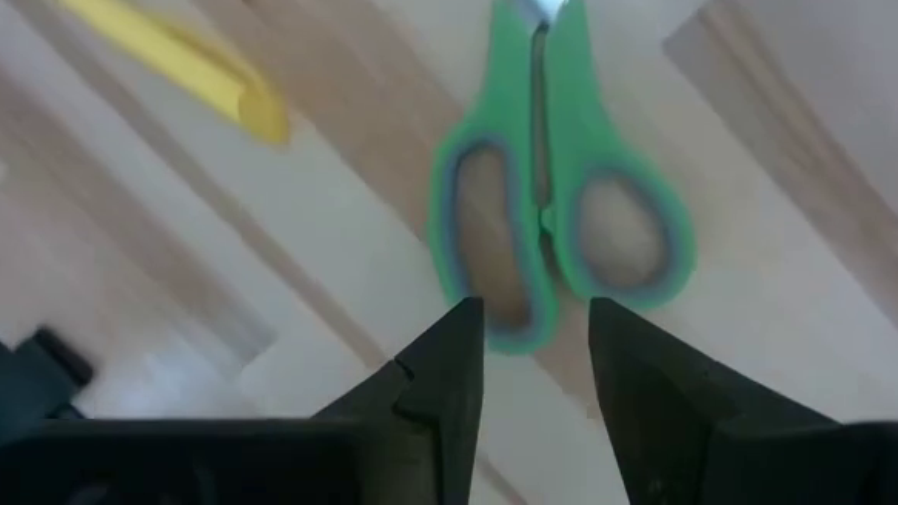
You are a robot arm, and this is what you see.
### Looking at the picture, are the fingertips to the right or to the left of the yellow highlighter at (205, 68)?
right

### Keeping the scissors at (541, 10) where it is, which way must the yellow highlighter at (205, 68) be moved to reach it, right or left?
right

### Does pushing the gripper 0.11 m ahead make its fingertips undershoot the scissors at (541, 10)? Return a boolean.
False

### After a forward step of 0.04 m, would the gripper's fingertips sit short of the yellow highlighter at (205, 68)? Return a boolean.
True

